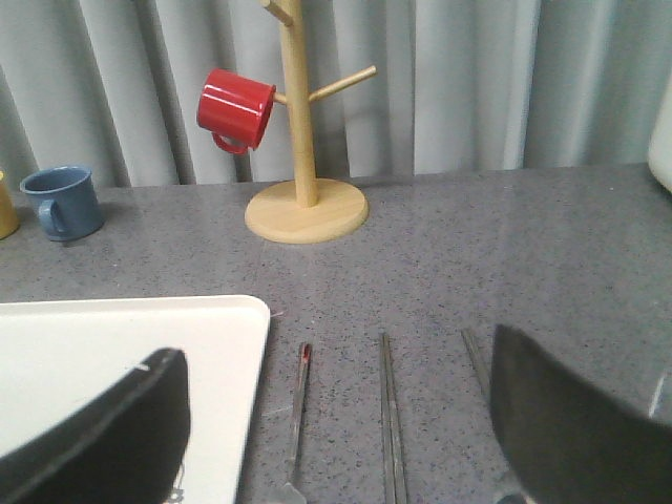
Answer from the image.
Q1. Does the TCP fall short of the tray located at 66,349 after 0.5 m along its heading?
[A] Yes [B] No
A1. [B]

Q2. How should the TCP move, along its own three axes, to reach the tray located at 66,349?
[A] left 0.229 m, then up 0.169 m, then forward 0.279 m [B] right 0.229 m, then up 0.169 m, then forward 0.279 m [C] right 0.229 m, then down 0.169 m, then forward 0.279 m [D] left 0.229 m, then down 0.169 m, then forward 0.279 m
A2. [D]

